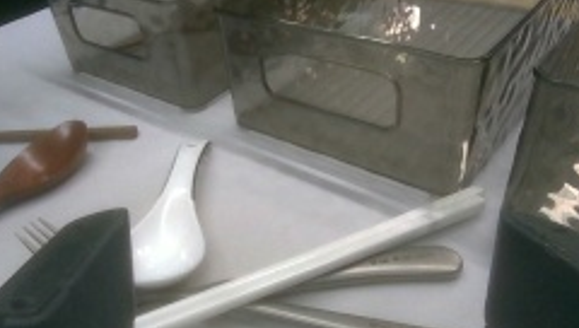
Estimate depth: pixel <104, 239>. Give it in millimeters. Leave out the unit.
82

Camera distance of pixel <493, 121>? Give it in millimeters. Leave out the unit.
267

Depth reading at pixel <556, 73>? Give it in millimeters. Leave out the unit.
221

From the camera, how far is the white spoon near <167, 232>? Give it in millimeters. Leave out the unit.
246

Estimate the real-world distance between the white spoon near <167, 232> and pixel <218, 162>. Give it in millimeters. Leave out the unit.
75

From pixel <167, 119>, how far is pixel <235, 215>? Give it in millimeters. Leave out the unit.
116

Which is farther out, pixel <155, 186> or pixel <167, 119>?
pixel <167, 119>

